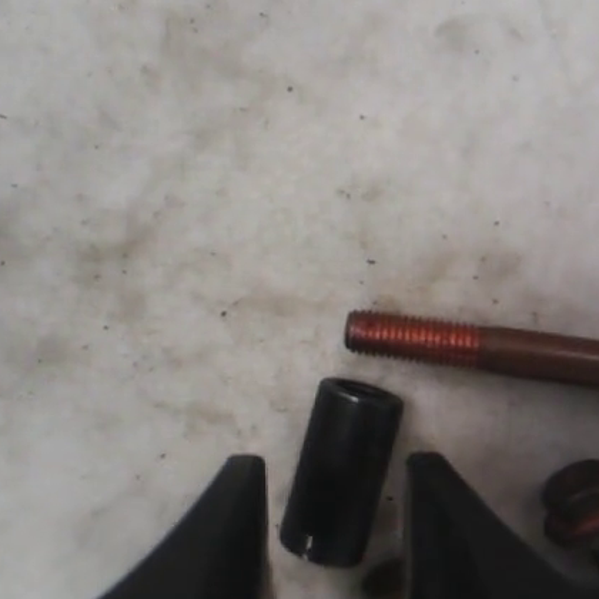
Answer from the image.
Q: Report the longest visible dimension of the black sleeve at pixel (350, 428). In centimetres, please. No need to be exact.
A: Around 4 centimetres.
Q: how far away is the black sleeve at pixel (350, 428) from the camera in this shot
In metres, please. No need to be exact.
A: Around 0.13 metres.
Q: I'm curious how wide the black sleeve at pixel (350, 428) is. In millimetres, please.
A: Around 17 millimetres.
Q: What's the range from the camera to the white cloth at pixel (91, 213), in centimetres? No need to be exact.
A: Around 15 centimetres.
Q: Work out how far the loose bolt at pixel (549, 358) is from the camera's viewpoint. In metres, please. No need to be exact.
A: Around 0.13 metres.
